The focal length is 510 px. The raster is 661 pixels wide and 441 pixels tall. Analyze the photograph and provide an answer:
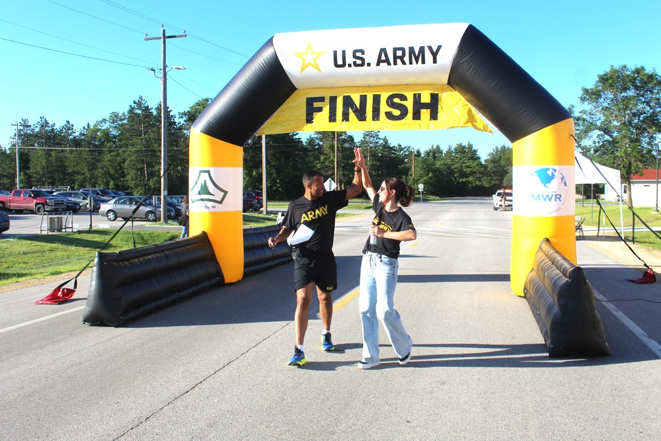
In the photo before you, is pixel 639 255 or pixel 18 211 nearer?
pixel 639 255

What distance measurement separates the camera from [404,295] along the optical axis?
8414 mm

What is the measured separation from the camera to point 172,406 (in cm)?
407

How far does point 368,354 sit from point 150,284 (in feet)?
12.4

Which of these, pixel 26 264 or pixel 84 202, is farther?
pixel 84 202

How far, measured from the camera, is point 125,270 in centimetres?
688

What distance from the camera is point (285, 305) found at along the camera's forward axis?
25.2 ft

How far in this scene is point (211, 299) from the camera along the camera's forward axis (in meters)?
8.20

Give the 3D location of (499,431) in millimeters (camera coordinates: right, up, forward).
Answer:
(1196, -1493, 3615)

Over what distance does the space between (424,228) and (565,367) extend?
1937cm

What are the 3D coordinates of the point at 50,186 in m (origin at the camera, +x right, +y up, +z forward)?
(-42.79, 5.25, 78.06)

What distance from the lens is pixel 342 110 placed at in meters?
9.24

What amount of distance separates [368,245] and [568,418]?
2195 millimetres

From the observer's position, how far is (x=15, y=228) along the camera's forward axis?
23.2 meters

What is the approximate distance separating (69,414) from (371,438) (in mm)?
2337

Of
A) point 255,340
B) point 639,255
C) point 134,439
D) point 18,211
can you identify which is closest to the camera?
point 134,439

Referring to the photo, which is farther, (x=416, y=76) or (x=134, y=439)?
(x=416, y=76)

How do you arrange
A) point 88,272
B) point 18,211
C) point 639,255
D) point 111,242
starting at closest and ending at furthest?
1. point 88,272
2. point 639,255
3. point 111,242
4. point 18,211

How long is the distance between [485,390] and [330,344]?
173 centimetres

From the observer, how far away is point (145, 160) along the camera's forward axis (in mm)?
64438

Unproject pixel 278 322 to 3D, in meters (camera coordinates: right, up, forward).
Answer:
(-0.68, -1.33, 6.68)

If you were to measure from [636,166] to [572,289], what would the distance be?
35170 mm

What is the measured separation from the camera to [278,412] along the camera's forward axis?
13.0 feet
